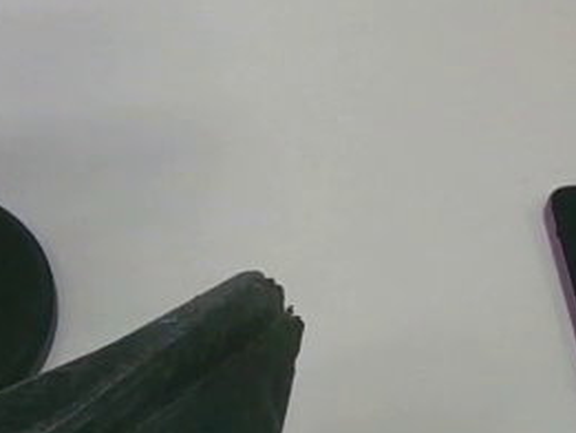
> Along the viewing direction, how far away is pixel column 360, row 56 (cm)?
About 48.0 cm from the camera.
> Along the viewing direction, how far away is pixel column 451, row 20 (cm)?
About 49.8 cm from the camera.
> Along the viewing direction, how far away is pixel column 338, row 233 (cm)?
About 42.1 cm from the camera.
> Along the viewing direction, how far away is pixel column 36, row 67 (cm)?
About 46.0 cm from the camera.
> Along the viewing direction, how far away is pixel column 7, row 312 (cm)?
About 38.0 cm from the camera.
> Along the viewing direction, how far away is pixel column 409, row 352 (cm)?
About 39.2 cm from the camera.
